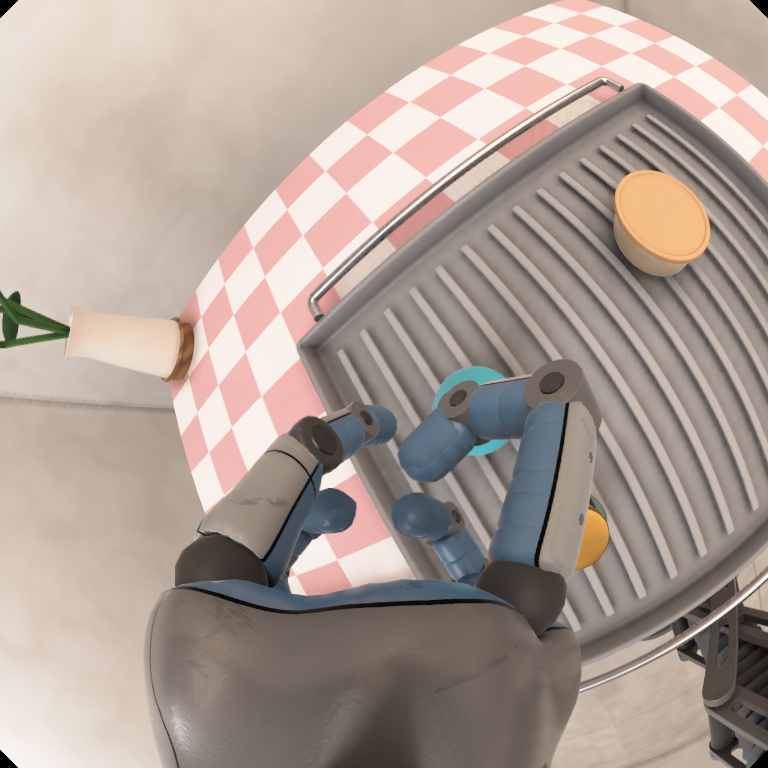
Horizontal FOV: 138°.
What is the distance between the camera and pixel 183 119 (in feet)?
1.990

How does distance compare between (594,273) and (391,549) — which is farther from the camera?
(391,549)

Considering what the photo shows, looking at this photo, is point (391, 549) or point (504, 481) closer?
point (504, 481)

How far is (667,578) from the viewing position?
8.60 inches

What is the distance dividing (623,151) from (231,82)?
1045 millimetres

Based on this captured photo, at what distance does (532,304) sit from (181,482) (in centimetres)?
199.7

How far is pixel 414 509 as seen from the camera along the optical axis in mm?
97

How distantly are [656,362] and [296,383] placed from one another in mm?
498

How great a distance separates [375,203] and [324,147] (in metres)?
0.252

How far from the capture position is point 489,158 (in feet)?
1.225

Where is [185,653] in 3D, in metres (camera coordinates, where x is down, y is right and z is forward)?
(0.031, -0.023, 0.022)

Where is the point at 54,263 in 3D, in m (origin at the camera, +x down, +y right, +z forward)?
(-0.446, -1.218, 0.665)

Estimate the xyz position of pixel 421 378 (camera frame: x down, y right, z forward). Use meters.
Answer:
(-0.007, 0.047, 0.396)

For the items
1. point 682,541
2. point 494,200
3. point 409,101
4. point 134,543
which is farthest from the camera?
point 134,543

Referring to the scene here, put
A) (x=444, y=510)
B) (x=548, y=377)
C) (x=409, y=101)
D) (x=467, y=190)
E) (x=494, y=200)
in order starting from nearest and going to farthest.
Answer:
(x=548, y=377) < (x=444, y=510) < (x=494, y=200) < (x=467, y=190) < (x=409, y=101)

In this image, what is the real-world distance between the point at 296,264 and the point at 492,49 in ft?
2.077

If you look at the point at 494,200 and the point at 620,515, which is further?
the point at 494,200

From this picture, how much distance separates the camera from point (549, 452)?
0.051 metres

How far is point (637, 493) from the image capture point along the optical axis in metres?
0.251

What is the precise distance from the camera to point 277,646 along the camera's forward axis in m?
0.025

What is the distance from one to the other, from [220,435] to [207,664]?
26.05 inches

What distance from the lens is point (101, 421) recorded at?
52.42 inches

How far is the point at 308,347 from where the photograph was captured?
0.463 metres
